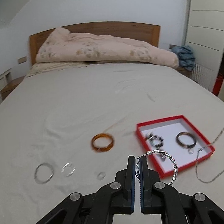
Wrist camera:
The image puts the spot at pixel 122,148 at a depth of 0.39 meters.
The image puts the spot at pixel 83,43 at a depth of 1.34 meters.
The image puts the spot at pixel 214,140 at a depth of 0.38 meters.
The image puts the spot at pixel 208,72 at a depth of 1.33 meters.
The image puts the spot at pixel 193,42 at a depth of 1.46 meters.
